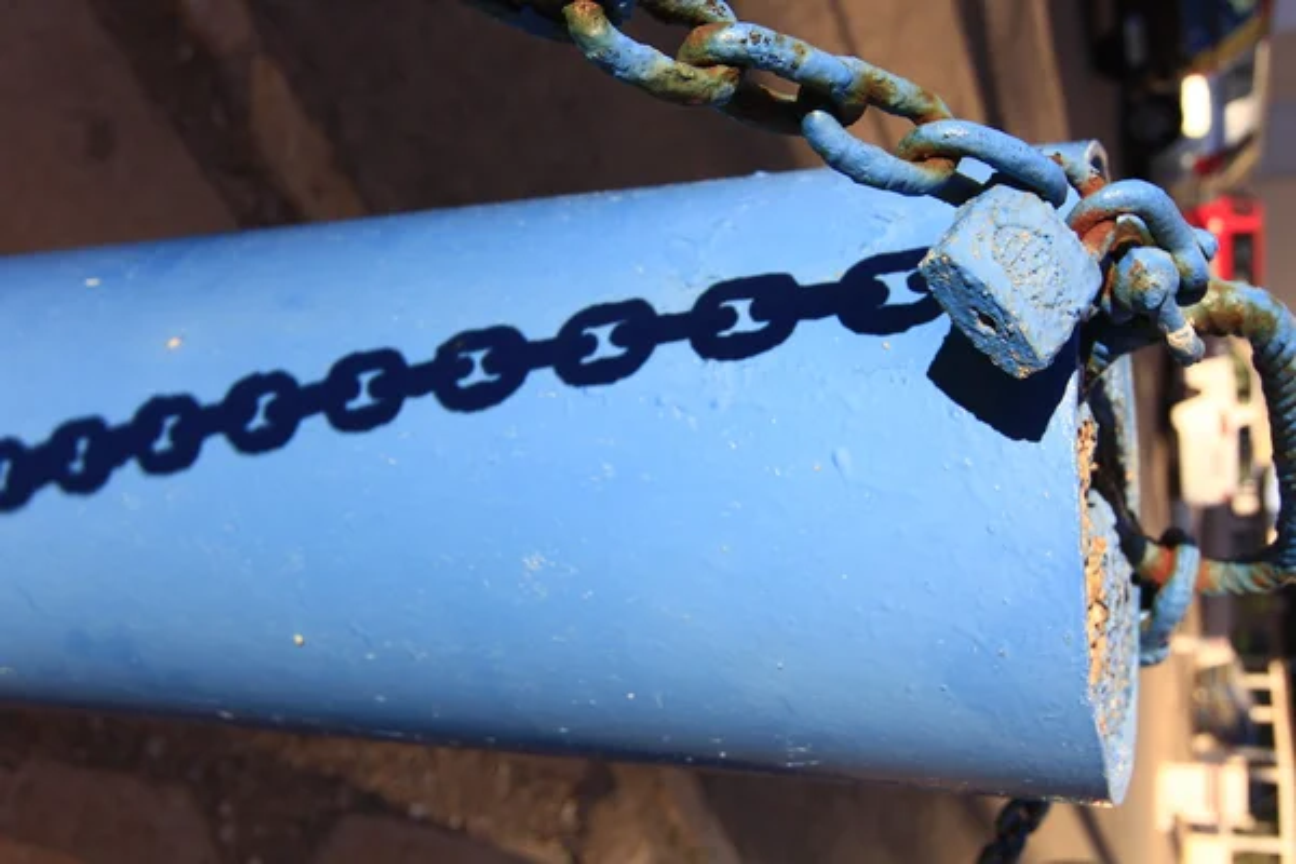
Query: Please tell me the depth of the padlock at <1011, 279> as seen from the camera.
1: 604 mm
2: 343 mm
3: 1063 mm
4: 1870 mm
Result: 1
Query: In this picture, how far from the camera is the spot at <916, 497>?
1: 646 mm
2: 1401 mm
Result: 1
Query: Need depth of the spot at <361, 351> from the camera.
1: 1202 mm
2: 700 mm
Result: 2
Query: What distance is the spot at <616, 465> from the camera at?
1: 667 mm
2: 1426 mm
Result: 1
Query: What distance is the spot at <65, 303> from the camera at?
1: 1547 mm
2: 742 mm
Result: 2
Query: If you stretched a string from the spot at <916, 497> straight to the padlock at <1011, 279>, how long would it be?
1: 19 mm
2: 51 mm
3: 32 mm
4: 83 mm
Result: 4
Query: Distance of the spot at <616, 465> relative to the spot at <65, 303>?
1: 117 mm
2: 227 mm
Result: 2
